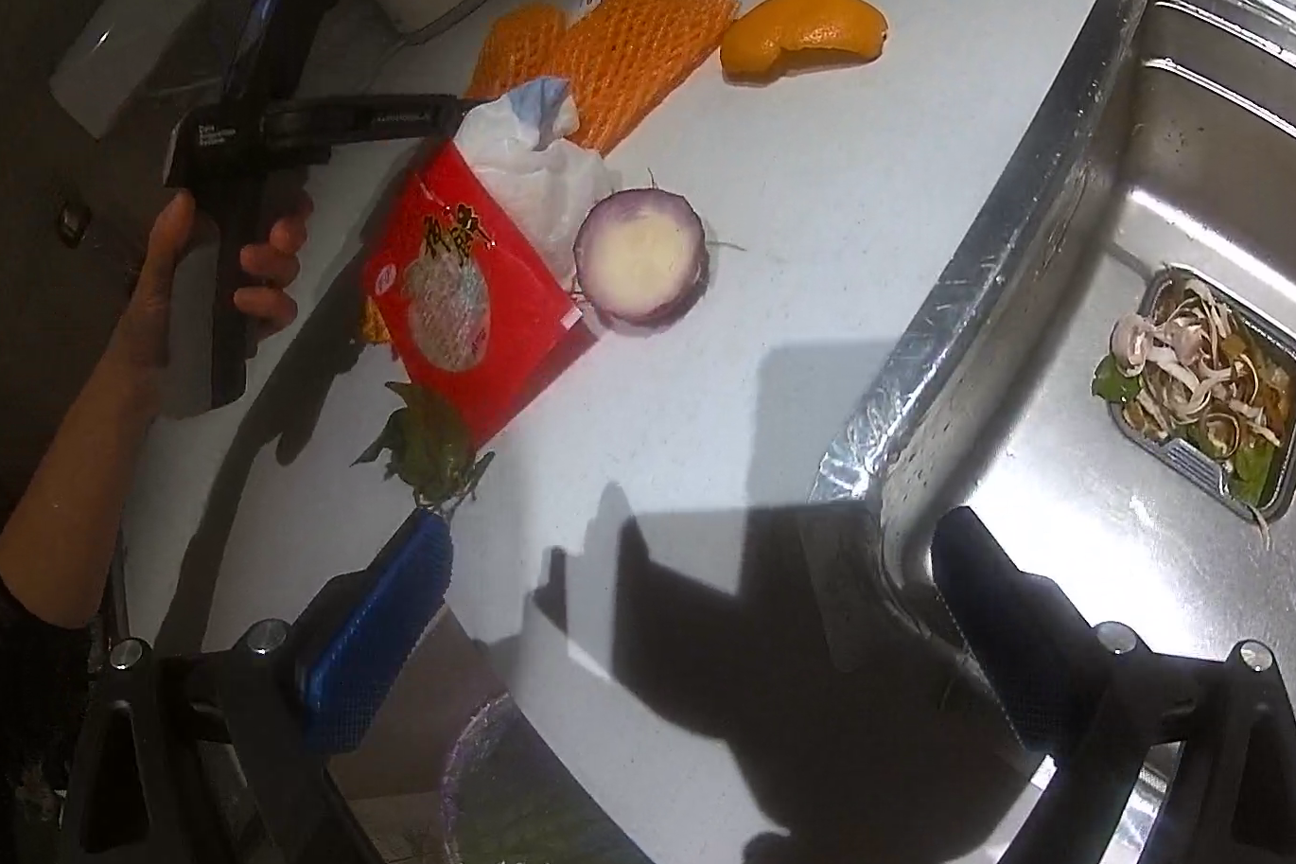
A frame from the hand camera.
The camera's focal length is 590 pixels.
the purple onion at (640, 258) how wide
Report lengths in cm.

4.7 centimeters or so.

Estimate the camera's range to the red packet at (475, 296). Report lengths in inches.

8.7 inches.

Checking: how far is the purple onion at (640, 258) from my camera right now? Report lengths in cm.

It's roughly 19.9 centimeters from the lens.

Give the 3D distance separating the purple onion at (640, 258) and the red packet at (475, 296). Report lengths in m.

That's roughly 0.073 meters.

